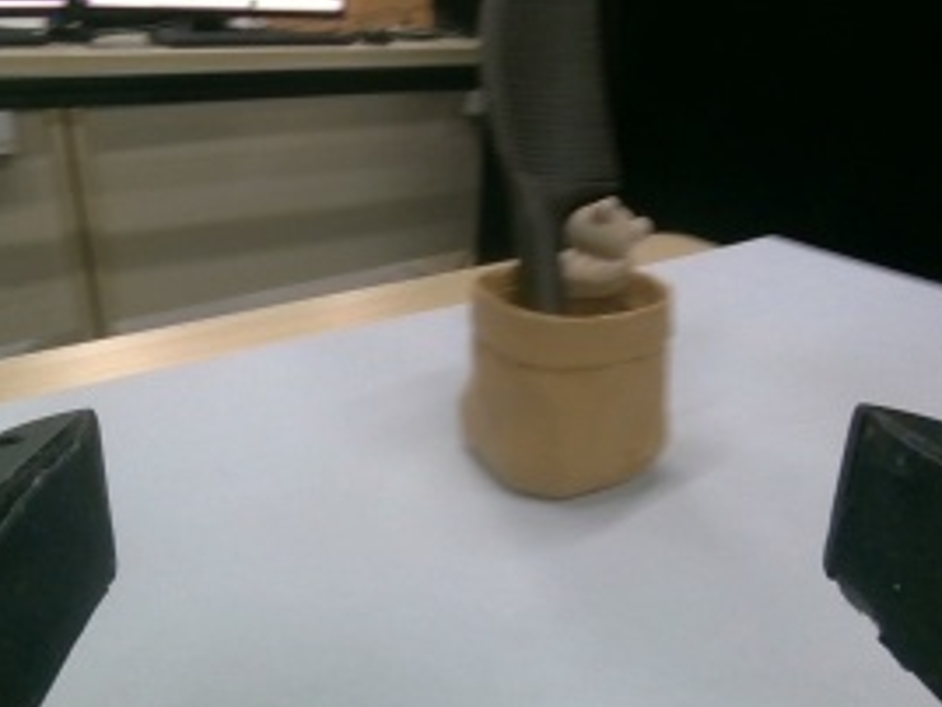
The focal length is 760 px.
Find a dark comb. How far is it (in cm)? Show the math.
Position in the image: (544, 113)
Endpoints: (494, 143), (612, 130)
Span in pixels = sqrt((612 - 494)^2 + (143 - 130)^2) = 119 px
Real span ≈ 5.0 cm
Distance from the camera = focal length * real span / span in pixels = 760 * 5.0 / 119 = 31.9 cm
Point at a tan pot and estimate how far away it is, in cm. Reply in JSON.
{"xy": [569, 404], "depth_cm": 27.7}
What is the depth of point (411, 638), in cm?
23.6
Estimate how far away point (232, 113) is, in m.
1.471
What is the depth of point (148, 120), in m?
1.387
